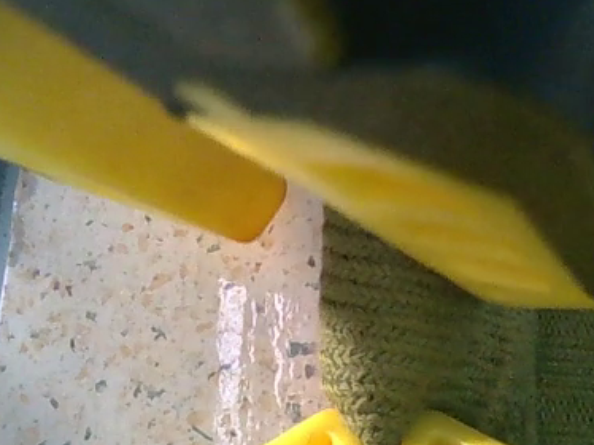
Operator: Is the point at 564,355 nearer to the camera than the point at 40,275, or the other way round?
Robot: the point at 564,355
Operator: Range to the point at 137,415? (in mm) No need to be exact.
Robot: 124 mm
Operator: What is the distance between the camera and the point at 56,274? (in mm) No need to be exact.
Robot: 140 mm
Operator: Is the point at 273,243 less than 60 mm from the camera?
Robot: nope
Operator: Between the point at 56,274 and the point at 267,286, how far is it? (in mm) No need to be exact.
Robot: 48 mm
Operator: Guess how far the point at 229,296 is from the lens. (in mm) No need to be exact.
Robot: 125 mm
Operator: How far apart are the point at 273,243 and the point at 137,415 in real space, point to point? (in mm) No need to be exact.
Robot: 42 mm
